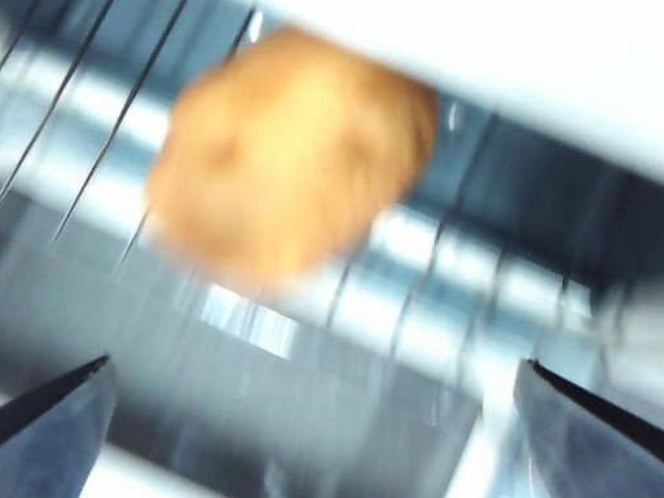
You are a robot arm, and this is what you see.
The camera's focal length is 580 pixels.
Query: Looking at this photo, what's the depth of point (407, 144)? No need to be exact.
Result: 15 cm.
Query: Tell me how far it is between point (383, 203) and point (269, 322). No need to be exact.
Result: About 13 cm.
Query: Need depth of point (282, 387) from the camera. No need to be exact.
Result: About 27 cm from the camera.
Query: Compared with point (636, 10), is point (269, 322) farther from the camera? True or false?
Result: True
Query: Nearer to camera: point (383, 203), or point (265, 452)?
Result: The nearer one is point (383, 203).
